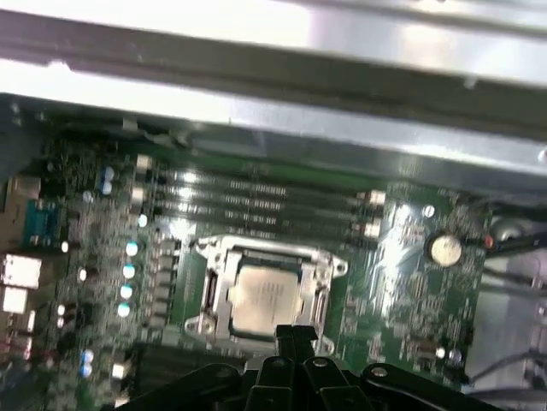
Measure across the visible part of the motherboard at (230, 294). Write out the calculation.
Real size ≈ 28.3 cm
Opposite edges: (57, 269), (471, 331)
Size in pixels = √((471 - 57)² + (331 - 269)²) = 419 px
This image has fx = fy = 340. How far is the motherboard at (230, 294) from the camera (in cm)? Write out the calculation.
Distance = focal length × real size / size in pixels = 340 × 28.3 / 419 = 23.0 cm
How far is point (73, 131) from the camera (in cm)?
22.7
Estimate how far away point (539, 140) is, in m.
0.078
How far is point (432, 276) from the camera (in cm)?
23.0
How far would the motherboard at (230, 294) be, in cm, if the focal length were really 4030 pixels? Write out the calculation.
Distance = focal length × real size / size in pixels = 4030 × 28.3 / 419 = 272.2 cm
